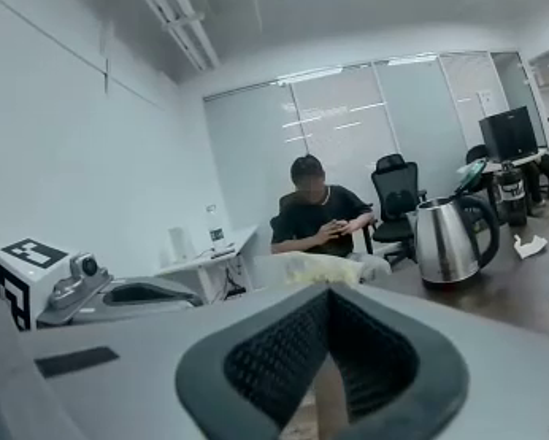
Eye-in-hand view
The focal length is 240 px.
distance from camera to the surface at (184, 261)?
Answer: 1814 mm
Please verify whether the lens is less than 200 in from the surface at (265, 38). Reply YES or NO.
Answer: YES
